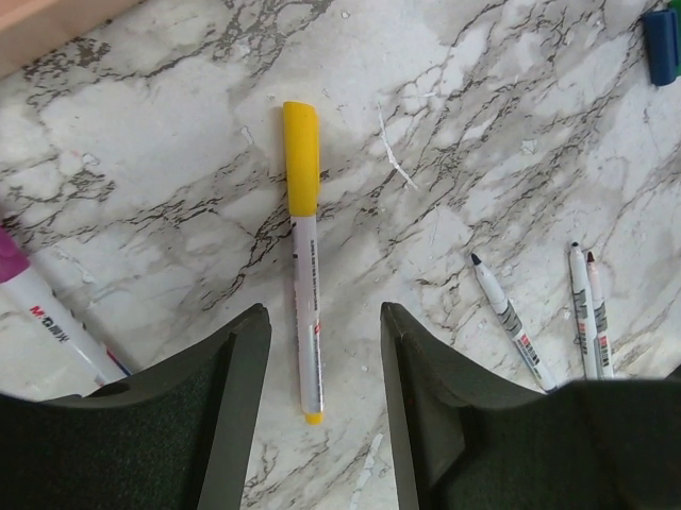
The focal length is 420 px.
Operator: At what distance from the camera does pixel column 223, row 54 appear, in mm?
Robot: 142
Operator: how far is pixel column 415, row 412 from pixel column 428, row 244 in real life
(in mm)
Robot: 132
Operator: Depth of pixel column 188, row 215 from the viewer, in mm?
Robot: 152
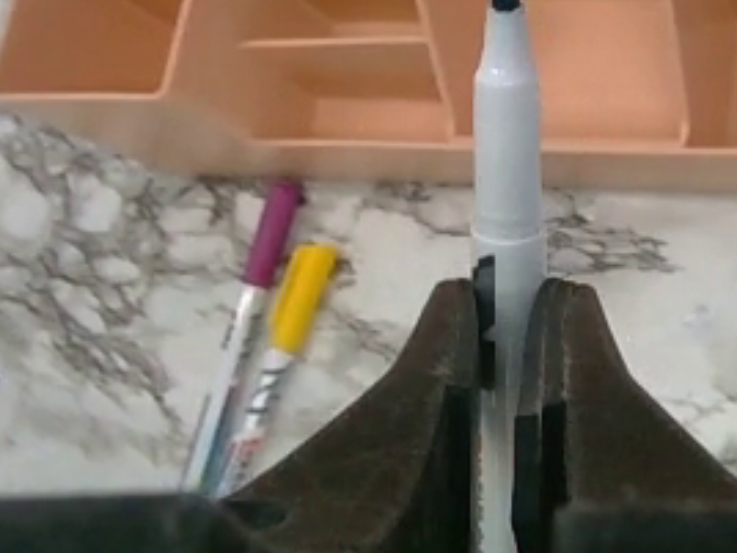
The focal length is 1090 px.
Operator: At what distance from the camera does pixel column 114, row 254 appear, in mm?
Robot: 478
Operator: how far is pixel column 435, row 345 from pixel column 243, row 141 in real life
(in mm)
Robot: 290
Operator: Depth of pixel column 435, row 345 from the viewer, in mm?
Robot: 117
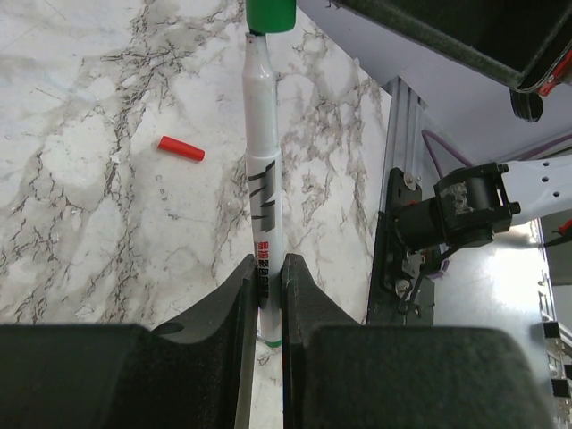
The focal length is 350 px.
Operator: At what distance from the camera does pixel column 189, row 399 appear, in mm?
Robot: 53
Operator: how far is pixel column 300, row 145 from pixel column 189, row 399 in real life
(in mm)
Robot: 395
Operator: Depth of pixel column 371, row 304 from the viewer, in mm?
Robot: 421
